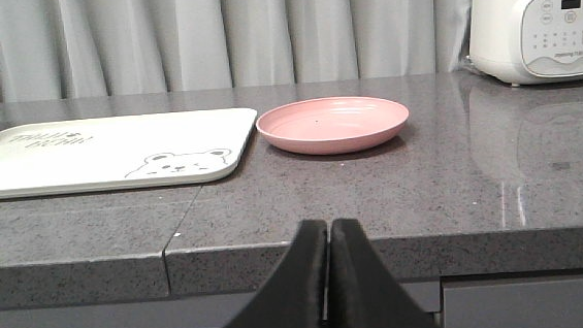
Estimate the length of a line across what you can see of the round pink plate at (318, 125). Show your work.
Actual size ≈ 19.1 cm
Endpoints: (256, 125), (402, 125)
Size in the image = 402 − 256 = 146 px
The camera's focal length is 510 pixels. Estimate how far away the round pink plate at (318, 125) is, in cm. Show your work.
Depth = focal length × actual size / size in the image = 510 × 19.1 / 146 = 66.7 cm
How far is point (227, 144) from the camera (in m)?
0.659
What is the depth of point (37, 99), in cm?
105.5
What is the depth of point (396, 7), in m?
1.011
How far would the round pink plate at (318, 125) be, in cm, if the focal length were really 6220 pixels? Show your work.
Depth = focal length × actual size / size in the image = 6220 × 19.1 / 146 = 813.7 cm
